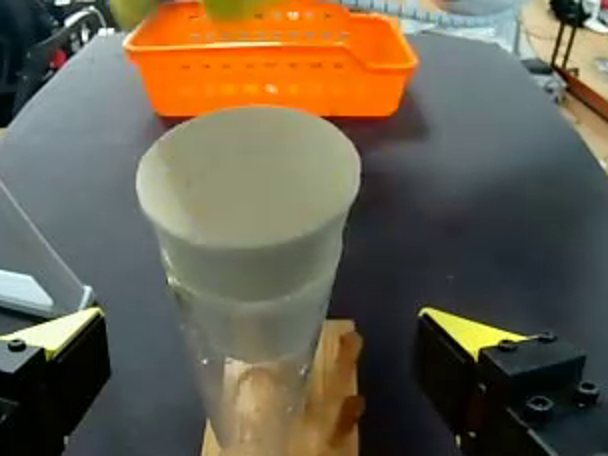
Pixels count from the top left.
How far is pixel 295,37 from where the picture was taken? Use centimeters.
About 48.9 centimeters from the camera.
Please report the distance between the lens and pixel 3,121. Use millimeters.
I'd say 955 millimeters.
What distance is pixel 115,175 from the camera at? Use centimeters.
I'd say 36.8 centimeters.
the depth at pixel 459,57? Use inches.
Maybe 22.0 inches.
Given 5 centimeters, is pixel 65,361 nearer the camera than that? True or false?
false
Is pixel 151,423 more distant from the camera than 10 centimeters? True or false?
true
